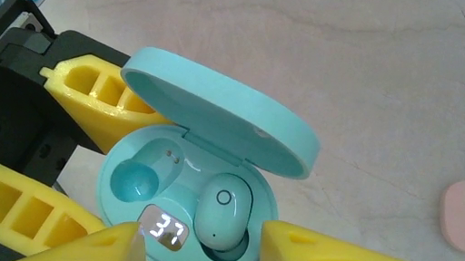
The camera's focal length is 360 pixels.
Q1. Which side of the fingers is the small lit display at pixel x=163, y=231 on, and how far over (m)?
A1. About 0.011 m left.

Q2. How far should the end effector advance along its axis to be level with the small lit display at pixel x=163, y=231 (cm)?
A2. 0.9 cm.

